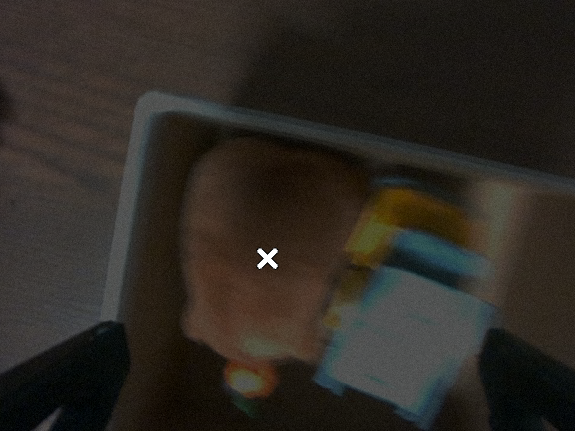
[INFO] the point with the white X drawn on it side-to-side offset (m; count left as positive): 0.013
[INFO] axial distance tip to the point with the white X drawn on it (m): 0.065
